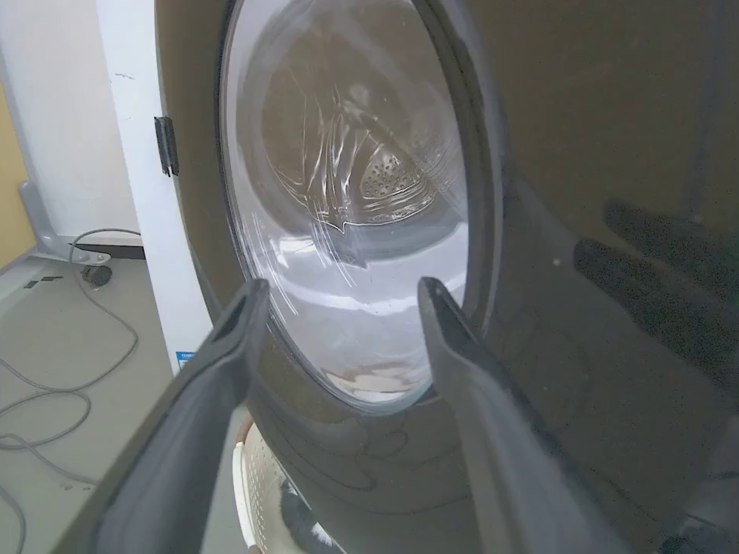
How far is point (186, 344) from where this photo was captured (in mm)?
574

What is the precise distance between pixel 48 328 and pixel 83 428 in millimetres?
343

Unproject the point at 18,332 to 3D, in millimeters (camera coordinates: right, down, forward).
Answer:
(-791, 126, 785)

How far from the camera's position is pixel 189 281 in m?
0.51

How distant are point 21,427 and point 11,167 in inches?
25.11

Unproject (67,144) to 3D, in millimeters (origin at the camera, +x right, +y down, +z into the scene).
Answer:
(-765, -337, 881)

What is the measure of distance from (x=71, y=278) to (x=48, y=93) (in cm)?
47.1

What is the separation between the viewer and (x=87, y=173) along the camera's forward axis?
3.035ft

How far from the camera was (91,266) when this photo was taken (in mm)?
948

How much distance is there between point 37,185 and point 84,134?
0.642ft

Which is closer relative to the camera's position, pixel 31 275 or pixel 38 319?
pixel 38 319

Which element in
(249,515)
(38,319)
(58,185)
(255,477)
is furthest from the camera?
(58,185)

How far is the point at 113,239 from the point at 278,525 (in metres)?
0.92

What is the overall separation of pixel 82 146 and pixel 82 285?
359 mm

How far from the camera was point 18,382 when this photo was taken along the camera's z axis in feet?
2.20

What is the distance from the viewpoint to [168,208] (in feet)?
1.47

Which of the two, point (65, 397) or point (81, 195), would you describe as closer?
point (65, 397)

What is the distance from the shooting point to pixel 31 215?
35.30 inches

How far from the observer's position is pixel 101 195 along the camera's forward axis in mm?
962

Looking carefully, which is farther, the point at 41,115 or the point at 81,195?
the point at 81,195

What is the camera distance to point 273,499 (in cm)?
51.0

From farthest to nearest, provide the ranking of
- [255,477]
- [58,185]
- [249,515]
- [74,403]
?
[58,185]
[74,403]
[255,477]
[249,515]

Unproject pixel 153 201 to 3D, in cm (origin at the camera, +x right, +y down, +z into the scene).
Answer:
(-26.7, -9.4, 44.5)
